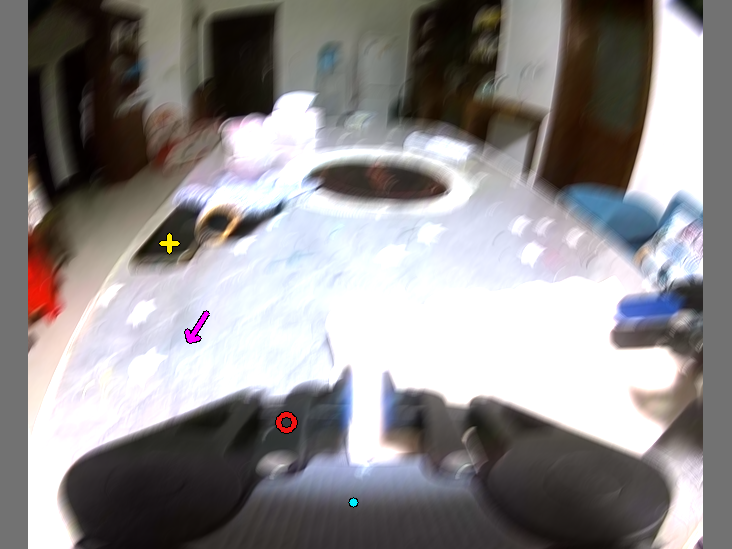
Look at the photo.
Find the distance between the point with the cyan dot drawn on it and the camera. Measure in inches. Approximately 2.0 inches.
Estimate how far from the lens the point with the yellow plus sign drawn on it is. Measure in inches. The point with the yellow plus sign drawn on it sits about 11.3 inches away.
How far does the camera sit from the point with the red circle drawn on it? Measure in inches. It's about 3.0 inches away.
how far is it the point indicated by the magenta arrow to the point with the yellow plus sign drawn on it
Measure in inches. I get 5.9 inches.
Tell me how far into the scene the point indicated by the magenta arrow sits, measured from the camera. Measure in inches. Looks like 7.9 inches.
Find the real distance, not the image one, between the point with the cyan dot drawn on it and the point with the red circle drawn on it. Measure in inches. Approximately 1.3 inches.
